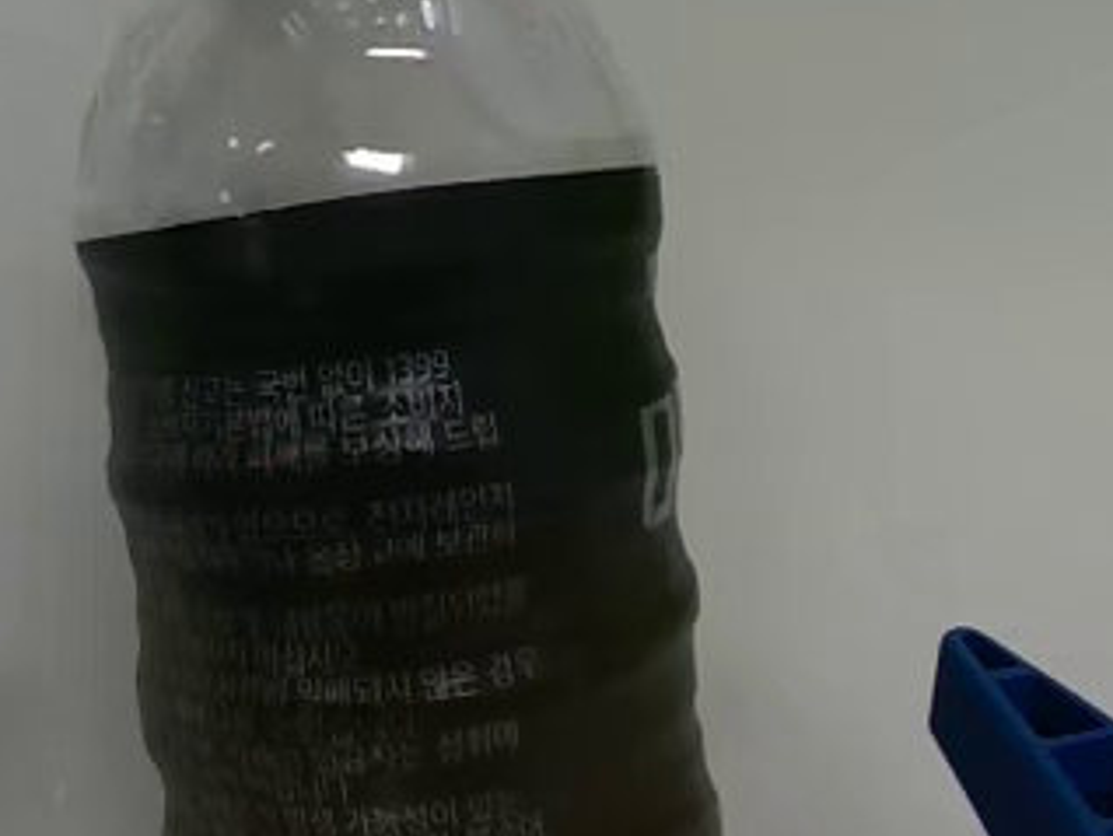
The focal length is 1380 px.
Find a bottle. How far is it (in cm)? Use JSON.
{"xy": [365, 253], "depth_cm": 13.5}
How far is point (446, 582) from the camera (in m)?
0.138
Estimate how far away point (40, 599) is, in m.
0.186
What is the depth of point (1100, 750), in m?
0.121
